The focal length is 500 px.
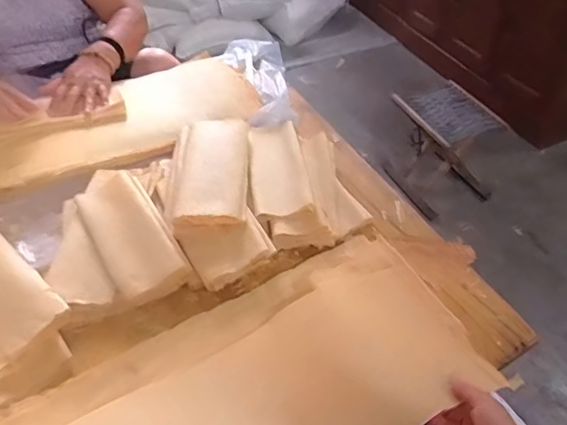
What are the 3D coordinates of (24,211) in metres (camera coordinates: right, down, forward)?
(-0.455, -0.004, 0.974)

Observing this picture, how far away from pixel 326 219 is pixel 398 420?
0.372 m

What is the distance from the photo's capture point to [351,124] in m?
1.984

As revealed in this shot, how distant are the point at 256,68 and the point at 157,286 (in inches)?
27.50

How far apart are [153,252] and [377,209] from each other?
40.7 cm

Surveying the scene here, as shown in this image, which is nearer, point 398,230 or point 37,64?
point 398,230

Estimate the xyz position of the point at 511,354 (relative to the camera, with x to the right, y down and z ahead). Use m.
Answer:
(0.344, 0.214, 0.716)

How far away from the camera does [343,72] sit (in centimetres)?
229.2

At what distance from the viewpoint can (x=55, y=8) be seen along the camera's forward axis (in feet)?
4.359

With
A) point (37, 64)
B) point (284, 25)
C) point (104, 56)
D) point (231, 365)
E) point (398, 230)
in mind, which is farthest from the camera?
point (284, 25)

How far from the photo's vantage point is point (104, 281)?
82.7cm

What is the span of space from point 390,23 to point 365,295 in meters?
2.153

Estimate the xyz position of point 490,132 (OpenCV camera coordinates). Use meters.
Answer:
(0.652, -0.249, 1.469)

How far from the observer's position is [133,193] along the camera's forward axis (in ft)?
2.981

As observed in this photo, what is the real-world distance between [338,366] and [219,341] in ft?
0.579

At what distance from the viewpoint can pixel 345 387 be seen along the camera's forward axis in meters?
0.673

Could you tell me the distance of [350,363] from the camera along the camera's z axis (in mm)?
697

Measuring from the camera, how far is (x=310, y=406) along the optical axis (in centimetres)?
66.4

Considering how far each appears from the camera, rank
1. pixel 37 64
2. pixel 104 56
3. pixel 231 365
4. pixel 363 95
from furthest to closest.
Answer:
pixel 363 95 → pixel 37 64 → pixel 104 56 → pixel 231 365

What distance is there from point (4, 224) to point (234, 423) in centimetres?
57.7

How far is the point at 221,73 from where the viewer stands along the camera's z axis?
120.8 centimetres

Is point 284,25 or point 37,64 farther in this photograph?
point 284,25

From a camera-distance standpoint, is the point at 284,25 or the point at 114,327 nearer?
the point at 114,327
